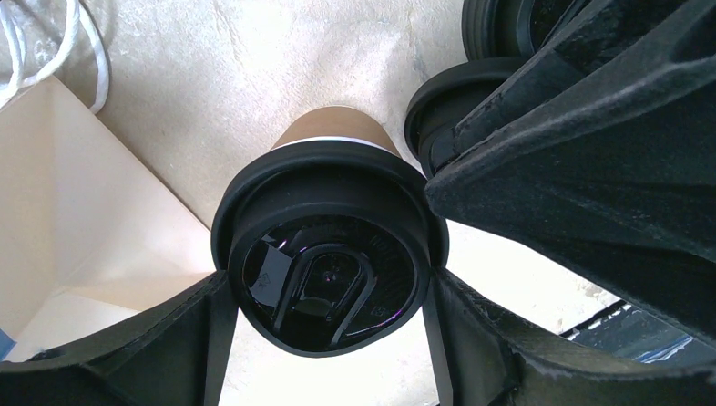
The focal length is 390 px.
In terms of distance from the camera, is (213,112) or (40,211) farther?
(213,112)

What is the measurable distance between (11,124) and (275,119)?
0.379ft

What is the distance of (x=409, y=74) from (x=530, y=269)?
163 mm

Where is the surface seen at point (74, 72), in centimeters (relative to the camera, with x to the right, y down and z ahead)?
(-14.7, -6.7, 20.0)

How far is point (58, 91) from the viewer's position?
192 millimetres

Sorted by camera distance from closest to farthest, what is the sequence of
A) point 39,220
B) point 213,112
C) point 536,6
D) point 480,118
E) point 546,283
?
point 480,118, point 536,6, point 39,220, point 213,112, point 546,283

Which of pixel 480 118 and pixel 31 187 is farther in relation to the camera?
pixel 31 187

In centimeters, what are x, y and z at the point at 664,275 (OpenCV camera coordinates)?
(6.4, 1.5, 8.2)

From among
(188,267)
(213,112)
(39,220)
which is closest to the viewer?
(39,220)

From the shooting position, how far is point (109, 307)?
188 mm

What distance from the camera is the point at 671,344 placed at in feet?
1.01

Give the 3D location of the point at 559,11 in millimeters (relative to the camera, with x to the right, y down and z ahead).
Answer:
(80, -76, 156)

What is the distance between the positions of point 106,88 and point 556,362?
0.763 feet

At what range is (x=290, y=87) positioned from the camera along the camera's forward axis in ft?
0.68

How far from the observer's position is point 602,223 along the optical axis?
0.271 feet

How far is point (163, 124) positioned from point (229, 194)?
117mm

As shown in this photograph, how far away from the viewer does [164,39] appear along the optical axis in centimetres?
19.5

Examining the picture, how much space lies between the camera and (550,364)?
0.06 m

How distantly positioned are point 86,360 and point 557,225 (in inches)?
3.84

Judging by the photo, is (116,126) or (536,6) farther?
(116,126)

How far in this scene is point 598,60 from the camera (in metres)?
0.09

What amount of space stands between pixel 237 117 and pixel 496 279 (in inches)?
8.03

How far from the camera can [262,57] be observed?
20.0 centimetres
